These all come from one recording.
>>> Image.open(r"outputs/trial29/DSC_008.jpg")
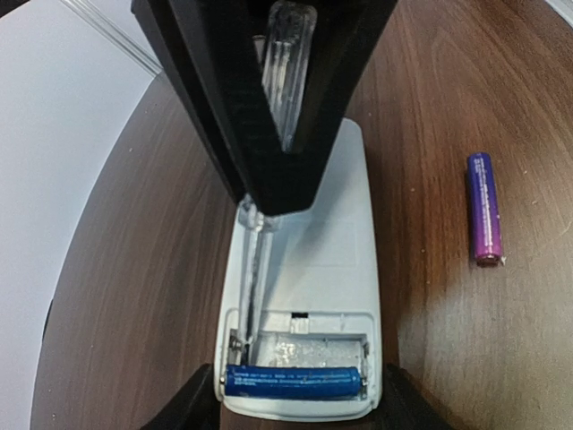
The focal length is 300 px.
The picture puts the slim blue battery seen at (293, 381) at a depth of 8.2 cm.
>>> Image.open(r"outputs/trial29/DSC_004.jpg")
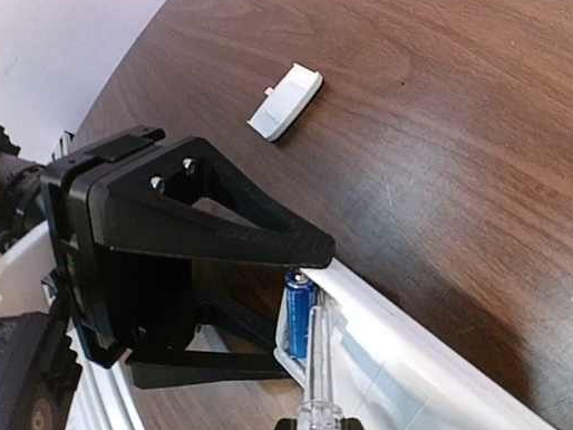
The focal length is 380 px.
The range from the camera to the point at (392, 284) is 14.9 cm.
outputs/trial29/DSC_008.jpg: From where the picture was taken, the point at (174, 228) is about 22.5 cm away.
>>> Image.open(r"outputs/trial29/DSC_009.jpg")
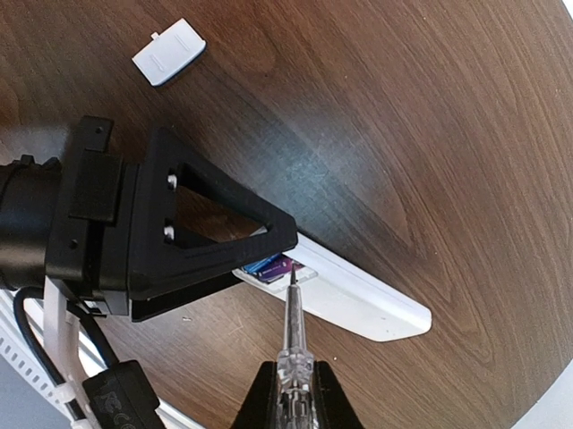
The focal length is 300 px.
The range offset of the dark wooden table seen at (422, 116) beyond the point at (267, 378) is 15.0 cm.
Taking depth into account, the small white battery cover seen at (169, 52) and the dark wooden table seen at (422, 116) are 20.4 cm apart.
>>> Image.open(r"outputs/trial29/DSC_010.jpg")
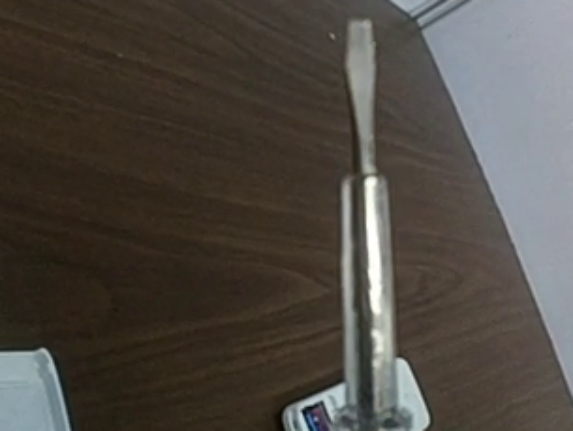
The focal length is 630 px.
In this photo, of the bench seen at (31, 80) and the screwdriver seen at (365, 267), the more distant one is the bench.
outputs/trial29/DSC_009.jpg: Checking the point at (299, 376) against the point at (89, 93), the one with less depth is the point at (299, 376).
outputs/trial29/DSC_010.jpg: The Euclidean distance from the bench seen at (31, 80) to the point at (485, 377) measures 46.3 cm.
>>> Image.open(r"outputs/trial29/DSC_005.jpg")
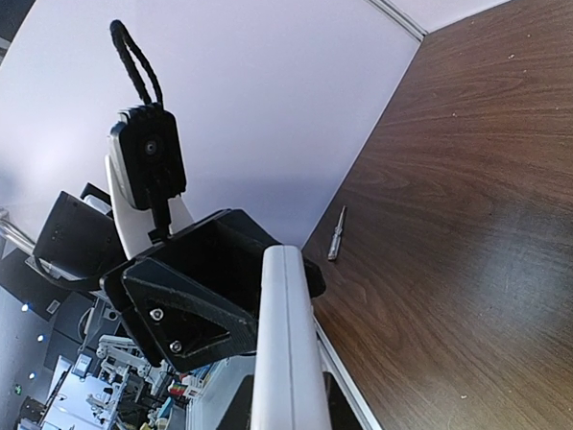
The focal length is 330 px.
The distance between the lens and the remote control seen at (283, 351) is 7.6 cm.
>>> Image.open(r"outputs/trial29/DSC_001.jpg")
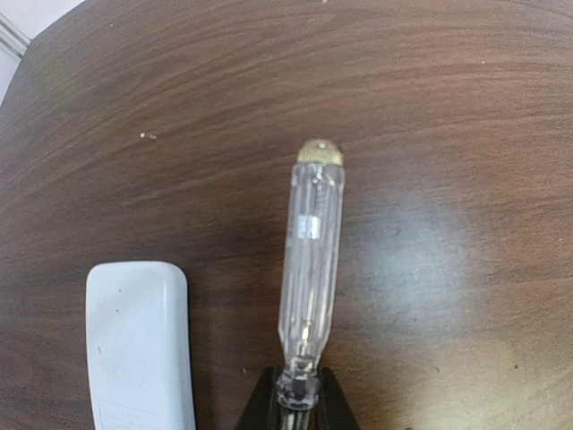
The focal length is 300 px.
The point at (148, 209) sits 14.2 cm from the camera.
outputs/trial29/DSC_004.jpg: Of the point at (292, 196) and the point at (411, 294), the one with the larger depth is the point at (292, 196).
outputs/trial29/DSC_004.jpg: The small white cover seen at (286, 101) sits 22.1 cm from the camera.
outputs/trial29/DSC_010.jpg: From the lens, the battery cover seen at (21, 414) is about 21.8 cm away.
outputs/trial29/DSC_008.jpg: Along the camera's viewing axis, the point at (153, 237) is 24.2 cm out.
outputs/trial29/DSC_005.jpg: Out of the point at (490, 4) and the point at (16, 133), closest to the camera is the point at (490, 4).
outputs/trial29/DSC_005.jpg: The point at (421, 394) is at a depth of 27.8 cm.
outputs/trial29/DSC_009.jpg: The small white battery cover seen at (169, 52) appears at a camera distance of 18.7 cm.
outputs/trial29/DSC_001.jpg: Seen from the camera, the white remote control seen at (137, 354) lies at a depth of 10.5 cm.
